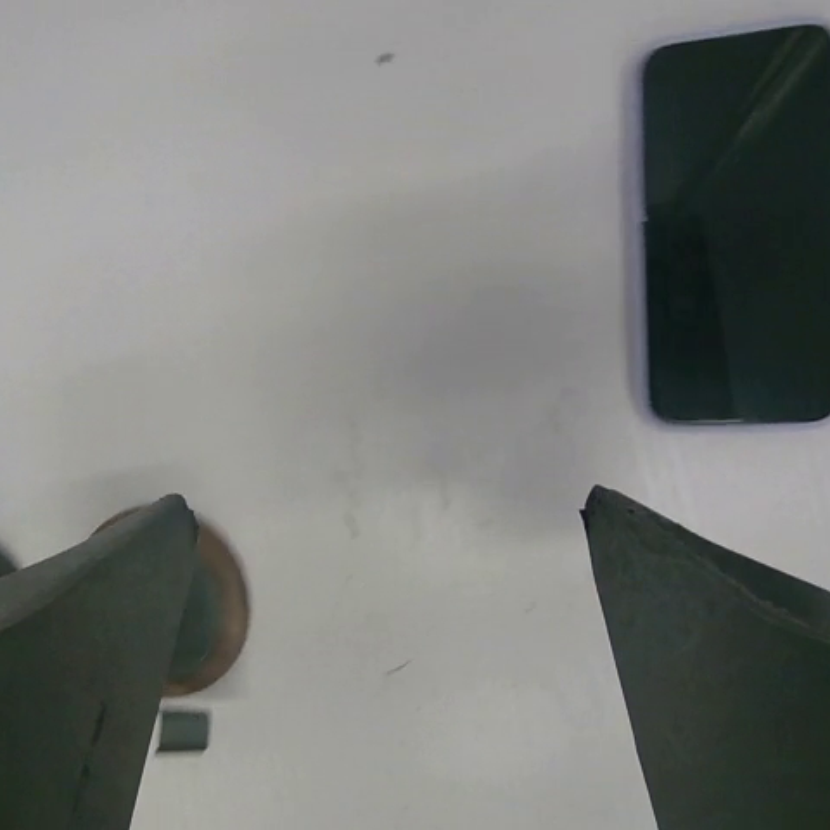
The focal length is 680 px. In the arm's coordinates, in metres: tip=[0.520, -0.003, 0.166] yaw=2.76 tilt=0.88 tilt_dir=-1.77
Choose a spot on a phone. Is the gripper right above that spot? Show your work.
Phone: pixel (737, 108)
Spot straight below the gripper: (469, 458)
Gap right in the picture: about 0.102 m
Gap up in the picture: about 0.132 m
Picture right, in the arm's axes = (cos(yaw), sin(yaw)) = (cos(2.76), sin(2.76)) = (-0.928, 0.372)
Picture up, in the arm's axes = (-sin(yaw), cos(yaw)) = (-0.372, -0.928)
Move = gap right * picture right + gap up * picture up = 0.102 * (-0.928, 0.372) + 0.132 * (-0.372, -0.928) = (-0.144, -0.085) m
Goal = tip + move = (0.520, -0.003) + (-0.144, -0.085) = (0.376, -0.088) m
Distance to move = sqrt((-0.144)^2 + (-0.085)^2) = 0.167 m
Lined up (within 0.02 m)? 0.167 >= 0.02, so no
